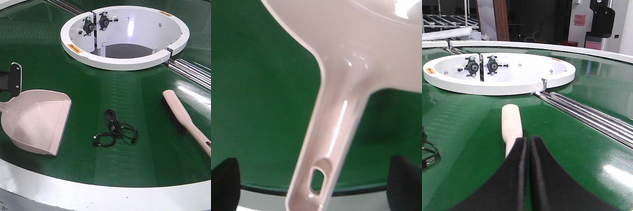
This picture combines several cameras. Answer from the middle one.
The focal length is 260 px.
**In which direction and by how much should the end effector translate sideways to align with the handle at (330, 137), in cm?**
1.1 cm to the right.

